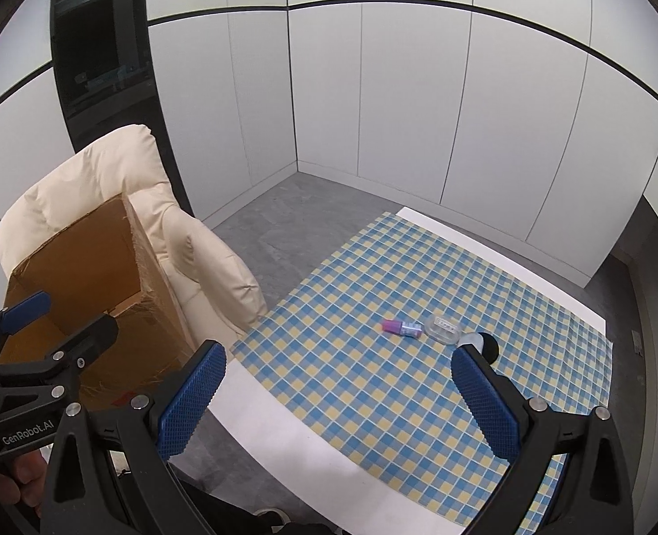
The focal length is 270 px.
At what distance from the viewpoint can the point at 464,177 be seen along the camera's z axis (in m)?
1.075

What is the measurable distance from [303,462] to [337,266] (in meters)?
0.315

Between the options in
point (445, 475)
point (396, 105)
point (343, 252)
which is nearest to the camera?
point (445, 475)

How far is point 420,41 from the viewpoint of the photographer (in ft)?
2.527

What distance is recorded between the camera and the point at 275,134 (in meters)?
1.369

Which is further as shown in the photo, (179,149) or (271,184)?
(271,184)

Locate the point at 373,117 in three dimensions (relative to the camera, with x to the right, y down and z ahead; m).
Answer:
(0.208, -0.711, 1.147)

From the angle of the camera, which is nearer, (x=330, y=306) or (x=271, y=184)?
(x=330, y=306)

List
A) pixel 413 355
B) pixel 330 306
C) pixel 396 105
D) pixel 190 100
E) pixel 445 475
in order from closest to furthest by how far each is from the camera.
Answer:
pixel 445 475 → pixel 413 355 → pixel 330 306 → pixel 190 100 → pixel 396 105

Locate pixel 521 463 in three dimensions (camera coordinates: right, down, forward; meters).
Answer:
(0.046, 0.048, 0.040)

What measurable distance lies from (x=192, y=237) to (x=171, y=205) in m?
0.168

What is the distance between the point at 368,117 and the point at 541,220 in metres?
0.947

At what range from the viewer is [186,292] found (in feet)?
1.632

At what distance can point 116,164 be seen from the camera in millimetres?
450

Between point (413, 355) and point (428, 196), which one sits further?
point (428, 196)

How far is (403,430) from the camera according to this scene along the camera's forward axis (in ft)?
0.930

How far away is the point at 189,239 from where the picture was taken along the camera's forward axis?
431 mm

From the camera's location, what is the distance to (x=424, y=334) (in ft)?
1.234

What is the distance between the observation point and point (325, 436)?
28.5 cm

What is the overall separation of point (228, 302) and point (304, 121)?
4.305 ft

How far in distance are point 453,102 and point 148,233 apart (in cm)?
115.5

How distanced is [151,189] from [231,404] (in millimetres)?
486

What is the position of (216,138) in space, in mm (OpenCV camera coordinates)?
(-515, -584, 1069)
